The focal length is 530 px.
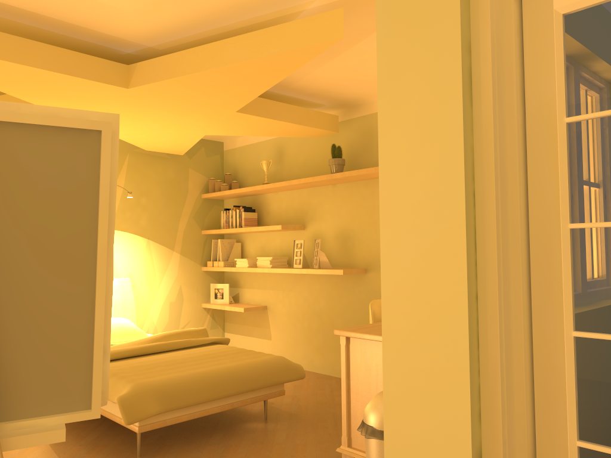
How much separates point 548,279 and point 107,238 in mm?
1307

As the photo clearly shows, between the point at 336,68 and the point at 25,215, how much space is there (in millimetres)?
2899

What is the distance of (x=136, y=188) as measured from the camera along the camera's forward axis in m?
5.32

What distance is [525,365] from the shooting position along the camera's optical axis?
168cm

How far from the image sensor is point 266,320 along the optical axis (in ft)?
17.9

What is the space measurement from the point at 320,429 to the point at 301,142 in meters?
2.77

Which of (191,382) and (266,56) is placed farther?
(191,382)

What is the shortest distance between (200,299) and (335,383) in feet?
6.45

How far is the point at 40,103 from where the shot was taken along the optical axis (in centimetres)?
359

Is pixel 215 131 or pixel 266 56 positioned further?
pixel 215 131

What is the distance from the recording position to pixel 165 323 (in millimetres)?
5485

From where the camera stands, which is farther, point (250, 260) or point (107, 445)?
point (250, 260)

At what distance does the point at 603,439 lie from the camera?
1.56 m

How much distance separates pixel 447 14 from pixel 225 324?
481 cm

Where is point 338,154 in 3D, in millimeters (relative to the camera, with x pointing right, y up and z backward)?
(277, 634, -4513)

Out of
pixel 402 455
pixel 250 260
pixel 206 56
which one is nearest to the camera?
pixel 402 455

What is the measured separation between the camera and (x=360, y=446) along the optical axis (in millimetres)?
2657

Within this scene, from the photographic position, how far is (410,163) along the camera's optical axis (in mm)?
1825

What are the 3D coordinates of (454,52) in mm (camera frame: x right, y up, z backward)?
(481, 572, -1711)

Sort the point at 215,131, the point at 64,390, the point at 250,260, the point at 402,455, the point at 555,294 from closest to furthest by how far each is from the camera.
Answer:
the point at 64,390 < the point at 555,294 < the point at 402,455 < the point at 215,131 < the point at 250,260

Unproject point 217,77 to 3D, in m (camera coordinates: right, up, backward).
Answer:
(-0.52, 0.89, -3.11)

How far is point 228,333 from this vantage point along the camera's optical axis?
5.95 metres

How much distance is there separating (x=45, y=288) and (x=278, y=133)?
3.55 metres
